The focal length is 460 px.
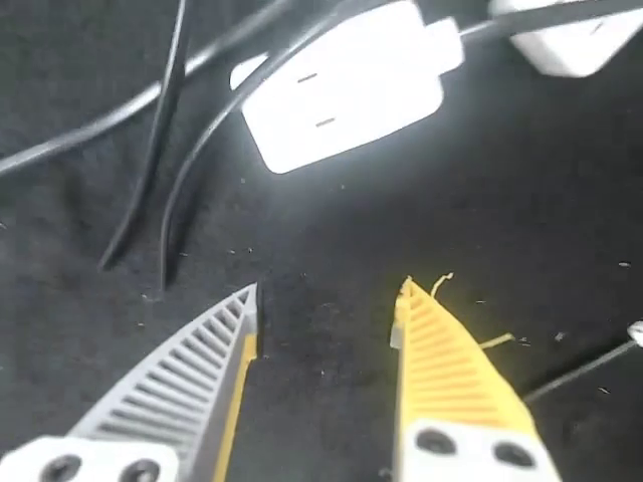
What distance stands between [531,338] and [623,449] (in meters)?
0.08

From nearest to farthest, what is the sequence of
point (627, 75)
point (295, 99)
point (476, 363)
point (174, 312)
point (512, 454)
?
point (512, 454), point (476, 363), point (295, 99), point (627, 75), point (174, 312)

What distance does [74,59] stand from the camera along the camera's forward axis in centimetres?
13.4

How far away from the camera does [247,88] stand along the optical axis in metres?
0.11

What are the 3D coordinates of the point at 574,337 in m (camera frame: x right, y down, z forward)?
(0.099, 0.039, 0.173)

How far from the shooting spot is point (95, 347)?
0.563ft

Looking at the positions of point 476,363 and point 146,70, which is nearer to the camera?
point 476,363

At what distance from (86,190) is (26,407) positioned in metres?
0.10

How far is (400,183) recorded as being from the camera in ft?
0.49

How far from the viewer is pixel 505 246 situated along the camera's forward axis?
0.16 metres

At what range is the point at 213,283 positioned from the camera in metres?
0.16

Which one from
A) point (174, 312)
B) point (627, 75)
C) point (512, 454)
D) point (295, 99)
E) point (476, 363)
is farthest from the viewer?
point (174, 312)

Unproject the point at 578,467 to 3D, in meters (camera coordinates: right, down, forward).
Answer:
(0.116, 0.101, 0.198)

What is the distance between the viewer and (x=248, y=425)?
188 millimetres

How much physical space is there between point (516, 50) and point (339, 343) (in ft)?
0.37

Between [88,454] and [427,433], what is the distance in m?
0.05

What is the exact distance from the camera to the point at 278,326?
16.9cm

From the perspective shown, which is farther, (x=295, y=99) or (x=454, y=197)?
(x=454, y=197)

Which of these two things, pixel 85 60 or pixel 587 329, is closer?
pixel 85 60

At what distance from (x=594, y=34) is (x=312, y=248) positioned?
98 millimetres

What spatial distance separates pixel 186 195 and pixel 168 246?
0.69 inches

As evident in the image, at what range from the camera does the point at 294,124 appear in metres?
0.12

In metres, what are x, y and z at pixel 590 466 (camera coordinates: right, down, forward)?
(0.122, 0.101, 0.198)
